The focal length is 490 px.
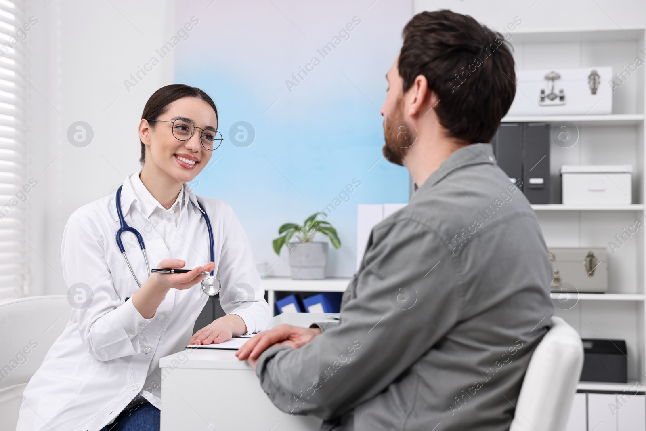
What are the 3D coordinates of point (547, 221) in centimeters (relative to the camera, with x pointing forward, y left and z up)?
(270, -124, -4)

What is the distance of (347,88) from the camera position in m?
2.84

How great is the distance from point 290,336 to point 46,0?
2959 mm

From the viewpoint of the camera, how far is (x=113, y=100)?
2.96 meters

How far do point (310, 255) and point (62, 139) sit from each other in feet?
5.57

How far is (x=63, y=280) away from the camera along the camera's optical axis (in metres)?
2.92

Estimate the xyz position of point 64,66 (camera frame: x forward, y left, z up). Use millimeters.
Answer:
(2982, 1580, 913)

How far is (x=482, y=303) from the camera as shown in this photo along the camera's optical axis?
73 centimetres

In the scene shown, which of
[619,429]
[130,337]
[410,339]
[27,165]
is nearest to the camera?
[410,339]

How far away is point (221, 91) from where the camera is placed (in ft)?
9.51

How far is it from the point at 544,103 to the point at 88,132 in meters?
2.58

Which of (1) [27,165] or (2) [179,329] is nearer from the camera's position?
(2) [179,329]

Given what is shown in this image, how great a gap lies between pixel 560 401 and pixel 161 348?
923mm

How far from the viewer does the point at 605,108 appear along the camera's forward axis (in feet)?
8.05

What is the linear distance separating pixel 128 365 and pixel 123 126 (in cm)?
209

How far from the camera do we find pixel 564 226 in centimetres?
269

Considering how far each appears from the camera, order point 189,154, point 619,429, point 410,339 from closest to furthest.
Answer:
point 410,339 → point 189,154 → point 619,429

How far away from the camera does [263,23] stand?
291cm

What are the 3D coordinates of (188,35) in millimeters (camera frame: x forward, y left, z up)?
(2926, 805, 1079)

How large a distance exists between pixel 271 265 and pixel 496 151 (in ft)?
4.51

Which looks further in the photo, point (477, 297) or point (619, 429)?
point (619, 429)

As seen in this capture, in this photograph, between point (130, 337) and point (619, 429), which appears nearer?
point (130, 337)

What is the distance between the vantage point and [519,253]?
2.47ft
